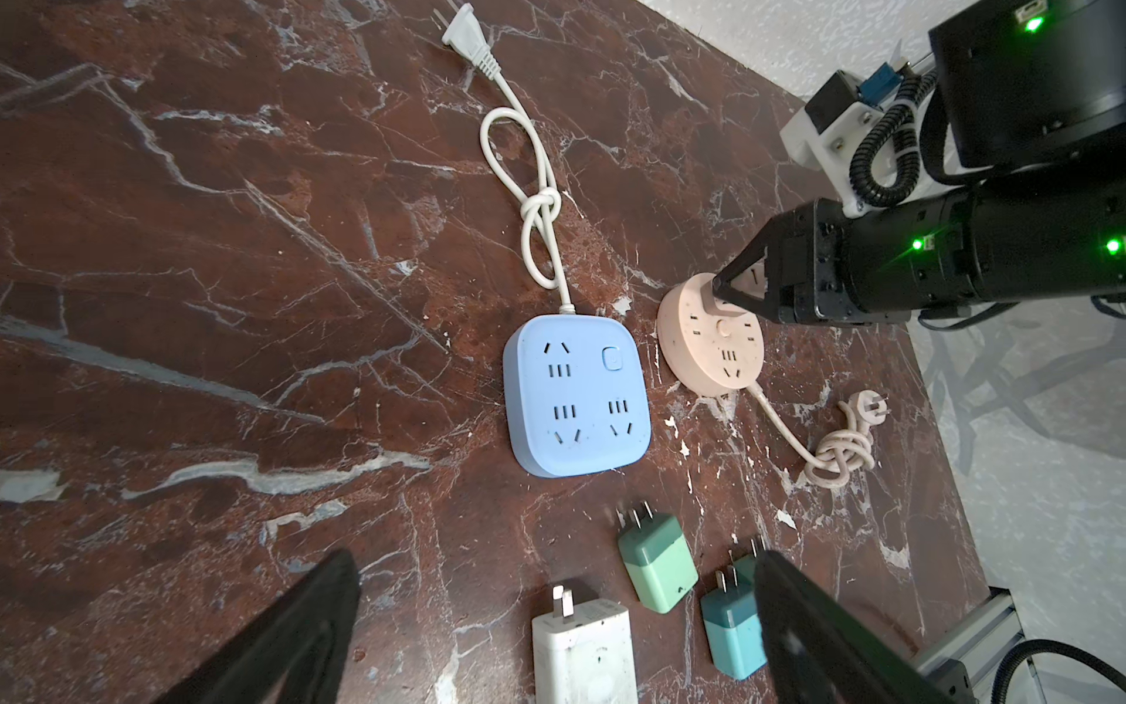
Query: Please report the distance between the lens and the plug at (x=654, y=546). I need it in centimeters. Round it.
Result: Roughly 26 cm.
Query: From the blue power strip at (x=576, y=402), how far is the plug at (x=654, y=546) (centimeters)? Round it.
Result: Roughly 10 cm.
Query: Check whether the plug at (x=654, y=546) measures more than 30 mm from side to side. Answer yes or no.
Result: Yes.
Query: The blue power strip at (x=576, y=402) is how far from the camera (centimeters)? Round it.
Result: Roughly 25 cm.
